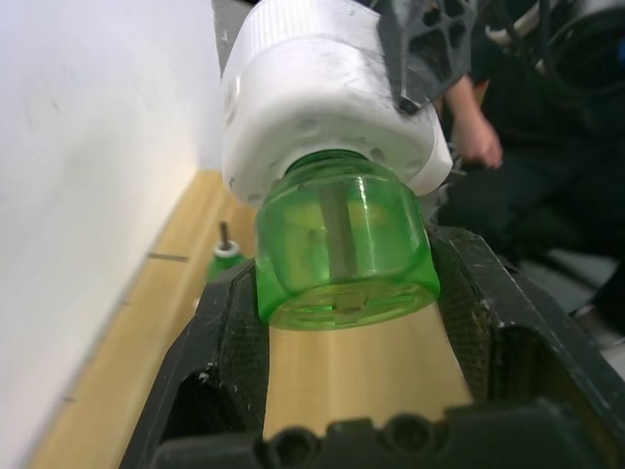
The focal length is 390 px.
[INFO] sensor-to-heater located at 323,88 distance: 8 cm
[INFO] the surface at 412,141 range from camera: 9 cm
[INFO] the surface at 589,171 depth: 85 cm
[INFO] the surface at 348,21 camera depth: 9 cm
